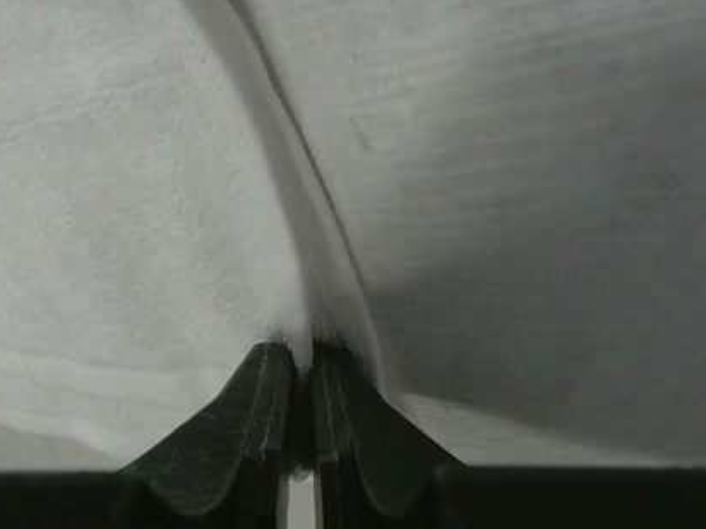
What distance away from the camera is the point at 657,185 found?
0.306 feet

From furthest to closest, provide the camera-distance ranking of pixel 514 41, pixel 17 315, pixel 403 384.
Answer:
pixel 17 315 → pixel 403 384 → pixel 514 41

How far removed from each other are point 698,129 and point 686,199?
1.0 cm

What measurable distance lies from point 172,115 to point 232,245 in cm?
2.9

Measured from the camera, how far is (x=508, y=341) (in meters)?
0.12

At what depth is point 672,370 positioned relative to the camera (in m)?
0.11

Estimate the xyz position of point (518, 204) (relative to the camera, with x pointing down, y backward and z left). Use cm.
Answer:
(-0.9, -10.4, -2.5)

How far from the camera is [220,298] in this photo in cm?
14.8

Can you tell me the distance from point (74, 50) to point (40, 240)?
2.58 inches

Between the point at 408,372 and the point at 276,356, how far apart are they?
1.13 inches

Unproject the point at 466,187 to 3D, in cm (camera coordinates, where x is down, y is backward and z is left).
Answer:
(-1.2, -10.6, -1.8)

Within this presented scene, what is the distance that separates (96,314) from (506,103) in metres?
0.13

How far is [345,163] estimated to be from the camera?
11.4cm

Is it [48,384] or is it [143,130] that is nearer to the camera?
[143,130]

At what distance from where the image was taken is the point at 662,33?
0.08 meters

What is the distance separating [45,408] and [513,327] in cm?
18.8

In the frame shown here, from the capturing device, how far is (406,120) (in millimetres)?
104

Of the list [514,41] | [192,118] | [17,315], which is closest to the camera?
[514,41]

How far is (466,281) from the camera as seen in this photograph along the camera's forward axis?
0.12 m

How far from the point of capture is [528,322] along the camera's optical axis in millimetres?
117

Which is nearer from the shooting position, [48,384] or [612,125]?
[612,125]

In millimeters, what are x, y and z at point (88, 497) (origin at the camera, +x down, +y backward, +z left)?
(11, -31, 13)

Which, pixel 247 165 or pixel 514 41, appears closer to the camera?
pixel 514 41
